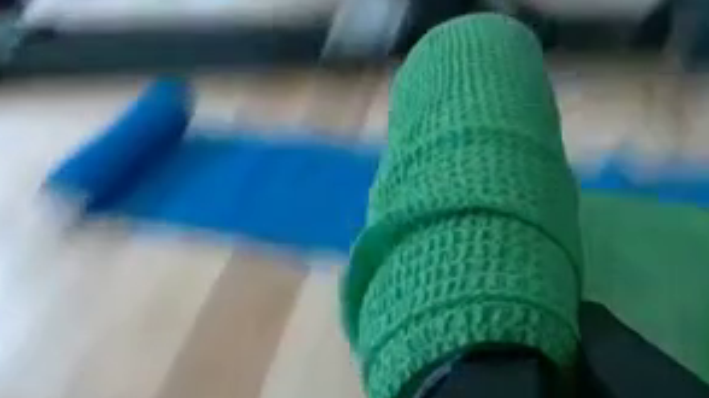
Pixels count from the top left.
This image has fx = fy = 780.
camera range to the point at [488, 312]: 8.9 cm
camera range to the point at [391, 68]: 54.9 cm
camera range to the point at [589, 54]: 51.1 cm
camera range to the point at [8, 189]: 50.3 cm
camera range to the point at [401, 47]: 54.1 cm
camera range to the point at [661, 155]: 41.1 cm
